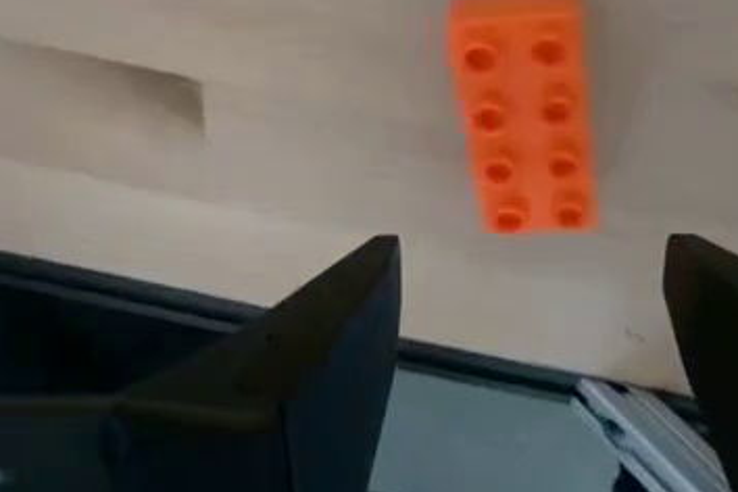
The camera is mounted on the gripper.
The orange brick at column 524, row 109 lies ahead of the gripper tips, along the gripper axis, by 5.9 centimetres.
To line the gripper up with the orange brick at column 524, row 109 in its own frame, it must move 0.7 centimetres up.
